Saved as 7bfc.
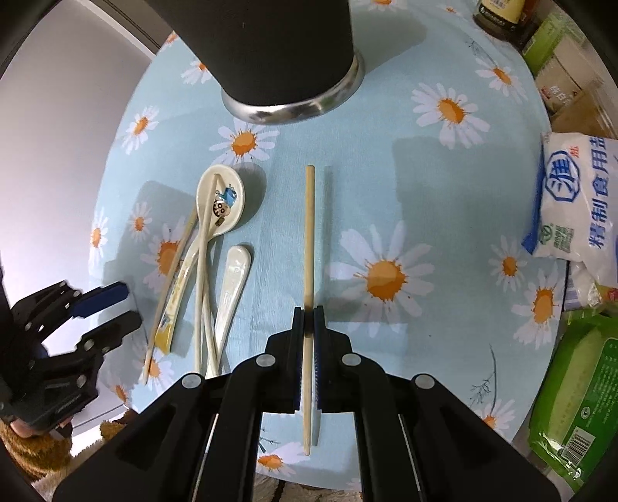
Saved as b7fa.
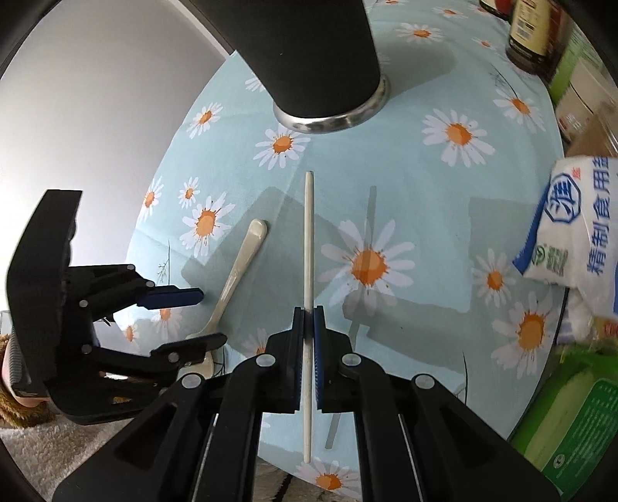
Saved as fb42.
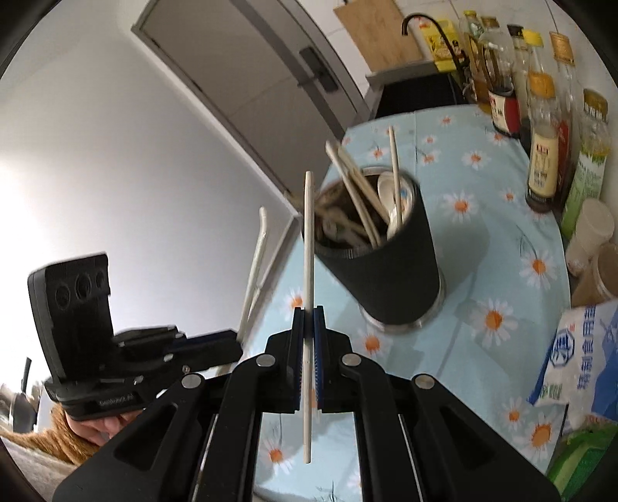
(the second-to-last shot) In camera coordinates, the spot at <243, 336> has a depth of 18.0 cm.
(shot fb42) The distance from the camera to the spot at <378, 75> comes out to 80.2 cm.
